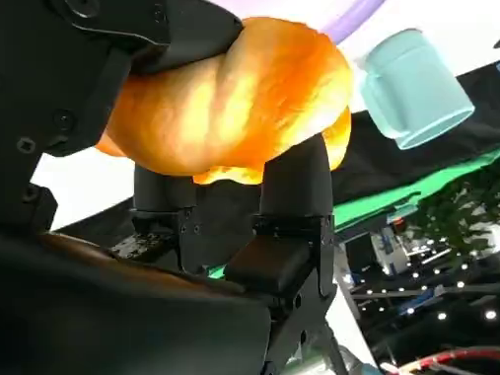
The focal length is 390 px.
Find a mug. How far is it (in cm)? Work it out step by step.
Position in the image: (411, 85)
Opposite edges: (371, 115), (447, 65)
Apparent size = sqrt((447 - 371)^2 + (115 - 65)^2) = 91 px
True size ≈ 8.3 cm
Distance from the camera = focal length * true size / apparent size = 390 * 8.3 / 91 = 35.6 cm
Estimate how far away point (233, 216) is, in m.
0.807
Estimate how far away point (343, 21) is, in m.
0.267
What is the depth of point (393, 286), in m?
5.553
